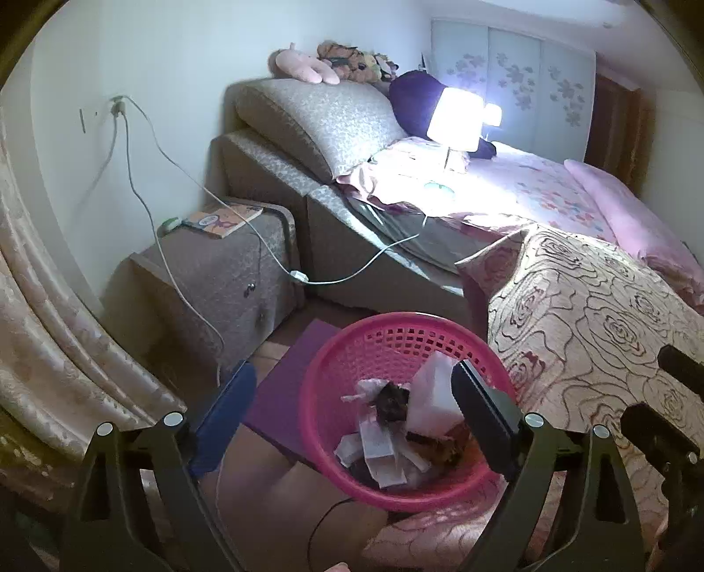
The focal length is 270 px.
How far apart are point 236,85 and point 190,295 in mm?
841

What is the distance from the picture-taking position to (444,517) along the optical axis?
16.4 centimetres

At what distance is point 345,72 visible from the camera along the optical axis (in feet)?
3.593

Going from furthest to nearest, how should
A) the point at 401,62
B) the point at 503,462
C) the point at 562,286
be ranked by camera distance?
the point at 401,62
the point at 562,286
the point at 503,462

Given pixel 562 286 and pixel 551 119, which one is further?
pixel 551 119

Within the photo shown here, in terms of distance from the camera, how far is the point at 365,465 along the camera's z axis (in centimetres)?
26.3

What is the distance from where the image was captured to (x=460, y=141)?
2.227ft

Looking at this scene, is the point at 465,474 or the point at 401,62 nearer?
the point at 465,474

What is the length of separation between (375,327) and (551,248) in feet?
0.905

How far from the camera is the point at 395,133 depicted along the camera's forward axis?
3.943ft

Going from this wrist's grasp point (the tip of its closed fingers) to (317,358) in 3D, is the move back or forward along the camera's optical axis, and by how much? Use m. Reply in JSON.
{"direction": "forward", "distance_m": 0.132}

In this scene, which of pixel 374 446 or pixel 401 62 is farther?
pixel 401 62

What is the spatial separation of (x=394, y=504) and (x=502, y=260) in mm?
412

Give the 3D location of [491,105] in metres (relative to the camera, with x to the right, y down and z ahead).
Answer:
(1.210, -1.626, 1.717)

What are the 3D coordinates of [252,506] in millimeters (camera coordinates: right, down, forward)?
(-277, 591, 545)

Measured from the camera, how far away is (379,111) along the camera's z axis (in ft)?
3.780

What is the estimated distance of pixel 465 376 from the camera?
9.9 cm

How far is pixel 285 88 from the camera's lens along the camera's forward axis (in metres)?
0.774

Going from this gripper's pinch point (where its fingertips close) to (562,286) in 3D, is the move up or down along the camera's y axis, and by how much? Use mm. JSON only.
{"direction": "up", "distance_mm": 43}

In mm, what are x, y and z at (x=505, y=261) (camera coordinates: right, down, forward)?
(266, -56, 418)

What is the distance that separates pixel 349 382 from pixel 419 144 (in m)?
1.175

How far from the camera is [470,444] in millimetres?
255

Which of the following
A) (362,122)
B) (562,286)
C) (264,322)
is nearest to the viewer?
(562,286)

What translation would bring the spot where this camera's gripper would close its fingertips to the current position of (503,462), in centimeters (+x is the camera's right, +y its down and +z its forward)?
(4.6, 1.6, -6.9)

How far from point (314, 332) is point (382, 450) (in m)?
0.289

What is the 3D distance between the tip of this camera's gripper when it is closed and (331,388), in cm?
17.0

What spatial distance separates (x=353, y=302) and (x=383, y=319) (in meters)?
0.701
